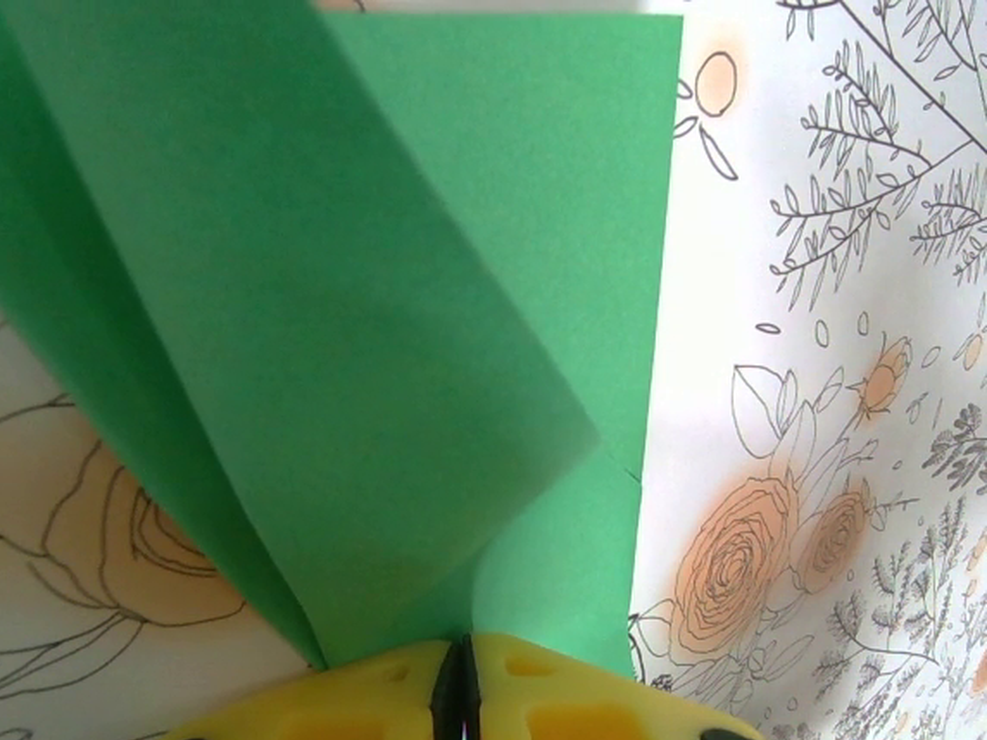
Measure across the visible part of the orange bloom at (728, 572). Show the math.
Real span ≈ 4.1 cm
Edge pixels: (680, 663), (778, 479)
Span in pixels = sqrt((778 - 680)^2 + (663 - 479)^2) = 208 px
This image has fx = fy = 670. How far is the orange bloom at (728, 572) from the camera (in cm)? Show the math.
Distance = focal length * real span / span in pixels = 670 * 4.1 / 208 = 13.2 cm
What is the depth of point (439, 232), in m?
0.07
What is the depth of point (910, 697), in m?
0.24
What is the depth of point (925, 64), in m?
0.12
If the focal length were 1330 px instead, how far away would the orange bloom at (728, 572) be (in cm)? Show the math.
Distance = focal length * real span / span in pixels = 1330 * 4.1 / 208 = 26.2 cm
